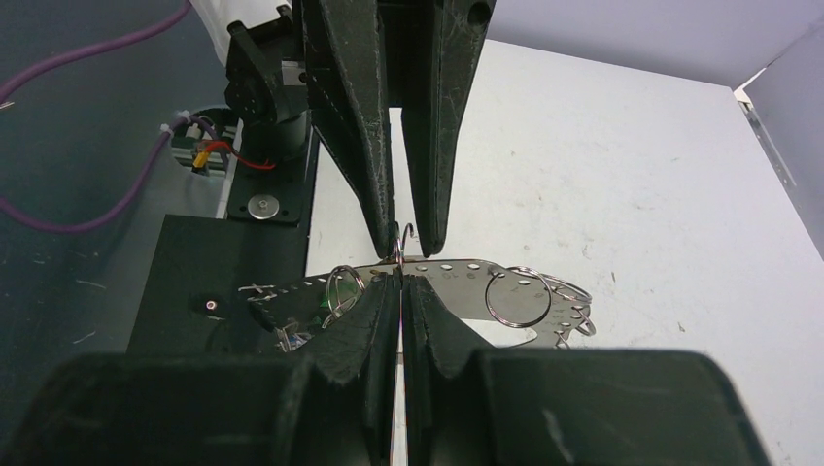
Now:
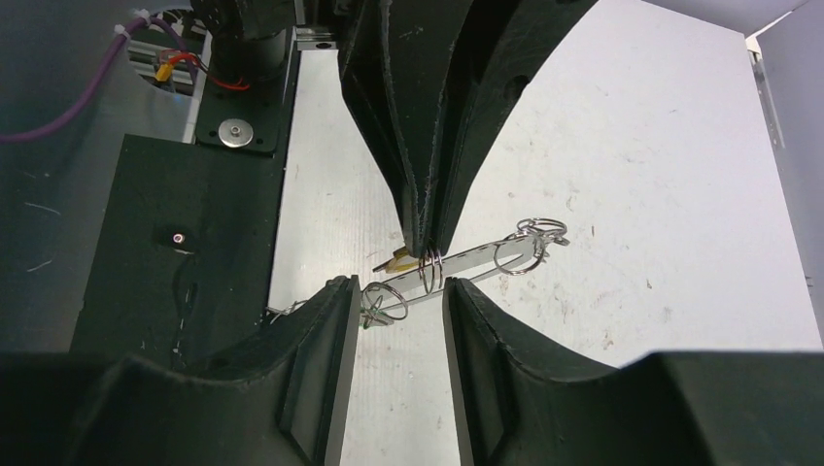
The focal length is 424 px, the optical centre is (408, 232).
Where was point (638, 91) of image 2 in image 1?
[637, 145]
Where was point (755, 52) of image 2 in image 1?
[745, 102]
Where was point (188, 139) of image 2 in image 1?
[221, 215]
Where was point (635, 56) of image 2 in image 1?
[628, 115]
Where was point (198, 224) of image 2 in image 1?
[229, 291]
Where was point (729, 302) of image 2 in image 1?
[773, 342]
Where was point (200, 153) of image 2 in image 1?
[231, 227]
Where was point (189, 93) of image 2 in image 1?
[223, 176]
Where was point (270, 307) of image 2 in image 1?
hidden
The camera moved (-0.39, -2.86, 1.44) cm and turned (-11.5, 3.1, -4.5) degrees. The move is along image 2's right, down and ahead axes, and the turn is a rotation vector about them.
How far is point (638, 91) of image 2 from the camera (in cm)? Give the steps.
Match in image 1: (637, 145)
Lens distortion: small
With the camera's turn undone = (637, 145) rotated by (11.5, -3.1, 4.5) degrees = (630, 74)
Parallax in y = 74 - 91 = -17 px
Pixels from centre = 74 - 232 = -158 px
Depth = (focal length * move down - pixels from centre * move ahead) / parallax = (424 * (-2.86) - (-158) * 1.44) / (-17) = (-1212.64 - (-227.52)) / (-17) = -985.12 / (-17) = 57.9 cm
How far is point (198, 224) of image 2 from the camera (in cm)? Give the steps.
Match in image 1: (229, 291)
Lens distortion: small
With the camera's turn undone = (229, 291) rotated by (11.5, -3.1, 4.5) degrees = (201, 191)
Parallax in y = 191 - 224 = -33 px
Pixels from centre = 191 - 232 = -41 px
Depth = (focal length * move down - pixels from centre * move ahead) / parallax = (424 * (-2.86) - (-41) * 1.44) / (-33) = (-1212.64 - (-59.04)) / (-33) = -1153.6 / (-33) = 35.0 cm
